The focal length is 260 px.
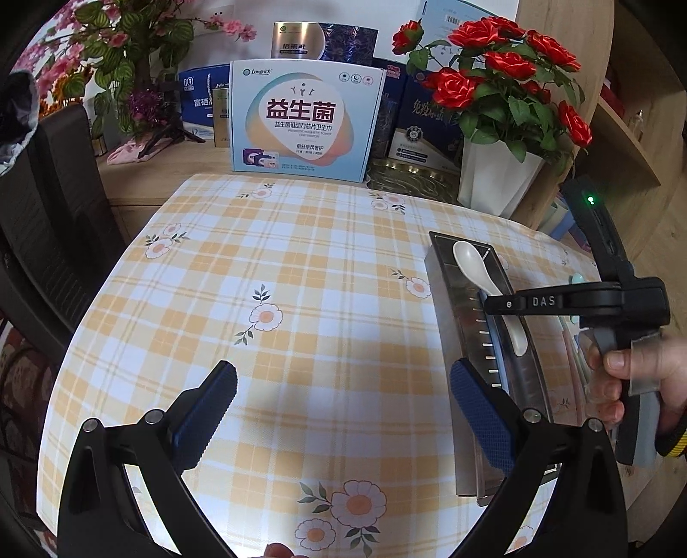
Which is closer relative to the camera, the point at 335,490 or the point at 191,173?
the point at 335,490

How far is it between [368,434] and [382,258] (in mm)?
204

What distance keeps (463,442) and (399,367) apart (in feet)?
0.289

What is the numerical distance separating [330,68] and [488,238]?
0.397 meters

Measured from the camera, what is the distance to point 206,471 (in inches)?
5.42

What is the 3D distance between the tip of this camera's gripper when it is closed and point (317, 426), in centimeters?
8.8

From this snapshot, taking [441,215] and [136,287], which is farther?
[441,215]

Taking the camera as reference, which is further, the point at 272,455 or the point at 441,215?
the point at 441,215

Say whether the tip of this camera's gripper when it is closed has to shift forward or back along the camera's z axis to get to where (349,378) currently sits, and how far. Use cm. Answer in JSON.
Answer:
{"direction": "forward", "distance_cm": 7.9}

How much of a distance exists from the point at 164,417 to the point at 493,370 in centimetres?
26.3

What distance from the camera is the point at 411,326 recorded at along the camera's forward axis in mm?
255

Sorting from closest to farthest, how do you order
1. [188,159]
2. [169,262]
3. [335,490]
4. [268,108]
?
[335,490], [169,262], [268,108], [188,159]

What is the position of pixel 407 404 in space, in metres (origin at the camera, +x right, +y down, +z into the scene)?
(0.055, 0.099, 0.200)

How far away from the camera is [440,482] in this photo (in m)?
0.154

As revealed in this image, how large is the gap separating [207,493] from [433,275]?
299 mm

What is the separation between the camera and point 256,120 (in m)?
0.402

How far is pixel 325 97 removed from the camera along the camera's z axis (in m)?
0.372

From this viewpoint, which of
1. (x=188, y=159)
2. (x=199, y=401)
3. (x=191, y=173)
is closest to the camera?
(x=199, y=401)

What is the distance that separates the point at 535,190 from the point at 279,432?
586 millimetres

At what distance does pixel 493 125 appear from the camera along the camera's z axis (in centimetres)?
31.4

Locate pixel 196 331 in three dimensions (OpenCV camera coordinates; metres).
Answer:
(-0.133, 0.042, 0.213)

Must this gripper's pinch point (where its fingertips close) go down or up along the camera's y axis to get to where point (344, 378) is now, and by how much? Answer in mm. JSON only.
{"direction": "down", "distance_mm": 42}

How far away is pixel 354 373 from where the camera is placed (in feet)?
0.700

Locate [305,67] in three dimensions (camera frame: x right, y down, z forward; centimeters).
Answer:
(-6.1, -36.7, 32.9)

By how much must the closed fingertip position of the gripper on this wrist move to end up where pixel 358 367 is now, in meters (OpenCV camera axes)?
(0.015, 0.035, 0.087)

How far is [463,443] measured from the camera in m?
0.162

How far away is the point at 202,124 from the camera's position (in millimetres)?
560
